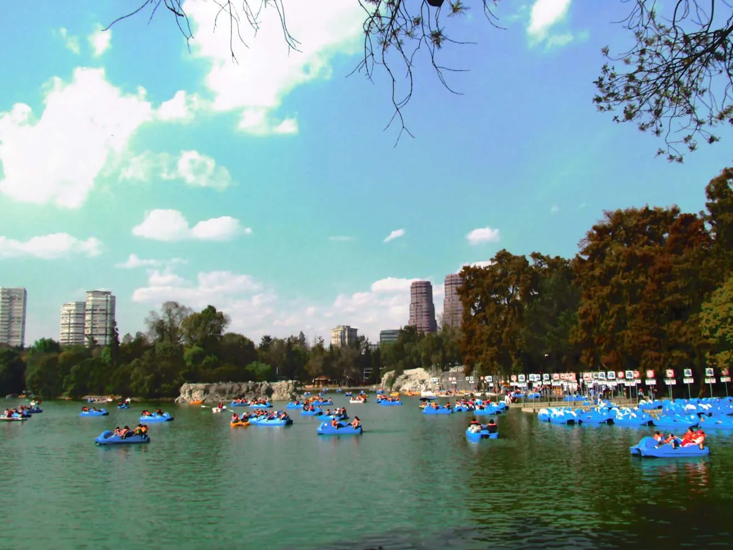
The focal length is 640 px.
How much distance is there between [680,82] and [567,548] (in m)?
10.4

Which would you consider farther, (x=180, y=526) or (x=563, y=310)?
(x=563, y=310)

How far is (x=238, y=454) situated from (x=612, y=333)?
3426 cm

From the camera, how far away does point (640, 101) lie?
9.41m

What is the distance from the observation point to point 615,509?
18174 mm

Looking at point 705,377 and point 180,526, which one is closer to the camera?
point 180,526

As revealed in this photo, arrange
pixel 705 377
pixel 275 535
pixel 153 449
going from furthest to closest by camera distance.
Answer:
pixel 705 377
pixel 153 449
pixel 275 535

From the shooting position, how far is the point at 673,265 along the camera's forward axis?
49.7 m

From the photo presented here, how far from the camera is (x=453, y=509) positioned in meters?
19.0

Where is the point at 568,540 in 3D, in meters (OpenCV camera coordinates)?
(4.83, 6.32, 15.16)

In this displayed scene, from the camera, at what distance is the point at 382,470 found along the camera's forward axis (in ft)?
90.2

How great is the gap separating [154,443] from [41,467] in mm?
10398

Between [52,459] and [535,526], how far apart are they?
27154 mm

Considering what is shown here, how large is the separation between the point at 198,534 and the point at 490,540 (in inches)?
299

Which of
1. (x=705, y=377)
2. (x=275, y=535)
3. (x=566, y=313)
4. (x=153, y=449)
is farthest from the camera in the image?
(x=566, y=313)

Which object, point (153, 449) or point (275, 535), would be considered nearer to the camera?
point (275, 535)

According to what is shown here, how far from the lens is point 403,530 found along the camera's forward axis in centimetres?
1671

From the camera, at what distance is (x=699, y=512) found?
1745 cm

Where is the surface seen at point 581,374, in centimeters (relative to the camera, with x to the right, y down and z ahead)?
(1973, 912, 5842)

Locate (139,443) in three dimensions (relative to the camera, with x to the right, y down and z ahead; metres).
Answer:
(-14.12, 10.48, 39.94)

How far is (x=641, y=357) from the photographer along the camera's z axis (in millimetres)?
51510

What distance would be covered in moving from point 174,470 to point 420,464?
11079 millimetres

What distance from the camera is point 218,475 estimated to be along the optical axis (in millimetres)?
27056
